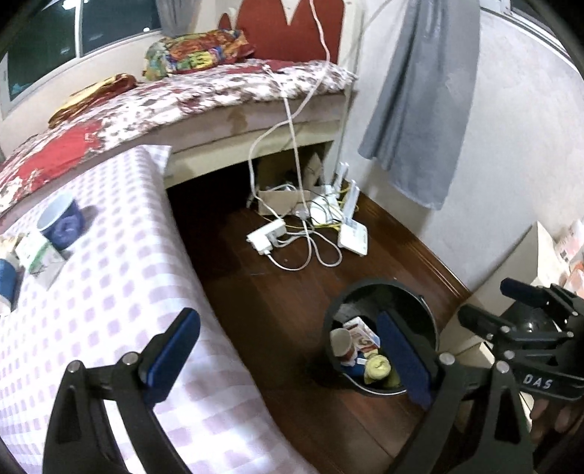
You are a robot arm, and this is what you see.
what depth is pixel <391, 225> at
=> 852 mm.
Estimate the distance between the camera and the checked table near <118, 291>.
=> 171 mm.
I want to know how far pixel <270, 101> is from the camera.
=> 567 mm.
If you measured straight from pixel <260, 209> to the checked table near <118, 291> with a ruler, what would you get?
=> 706 mm.
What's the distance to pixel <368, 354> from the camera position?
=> 535 mm.
